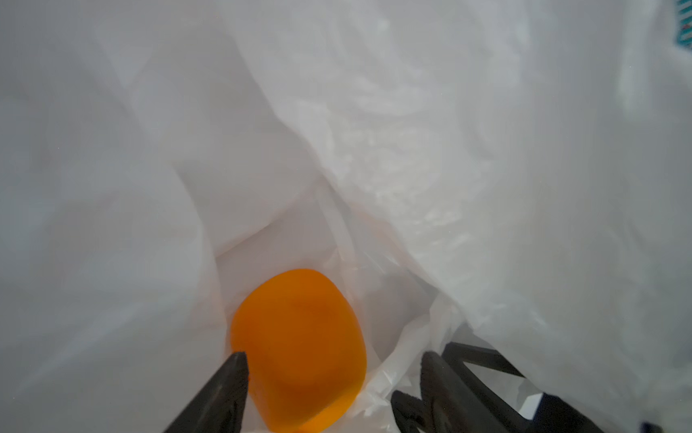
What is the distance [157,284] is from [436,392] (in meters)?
0.160

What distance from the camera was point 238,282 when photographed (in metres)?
0.174

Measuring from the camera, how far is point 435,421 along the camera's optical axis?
8.6 cm

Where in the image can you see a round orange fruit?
(297, 348)

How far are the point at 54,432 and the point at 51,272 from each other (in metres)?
0.076

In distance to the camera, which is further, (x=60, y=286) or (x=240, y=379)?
(x=60, y=286)

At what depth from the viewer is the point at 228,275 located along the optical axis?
0.567ft

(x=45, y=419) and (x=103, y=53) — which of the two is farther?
(x=103, y=53)

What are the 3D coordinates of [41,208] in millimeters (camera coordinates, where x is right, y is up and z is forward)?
(-170, 4, 144)

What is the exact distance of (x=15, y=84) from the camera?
0.147 m

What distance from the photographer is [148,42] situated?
175mm

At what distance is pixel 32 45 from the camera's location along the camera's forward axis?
0.152 m

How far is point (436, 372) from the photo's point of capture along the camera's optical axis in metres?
0.084

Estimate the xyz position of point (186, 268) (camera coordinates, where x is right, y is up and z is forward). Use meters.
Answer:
(-0.100, -0.030, 0.165)

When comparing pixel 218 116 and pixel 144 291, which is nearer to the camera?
pixel 144 291

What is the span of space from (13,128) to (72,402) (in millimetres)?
144

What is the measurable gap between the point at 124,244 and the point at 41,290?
0.141 feet

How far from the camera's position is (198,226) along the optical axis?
0.559 ft
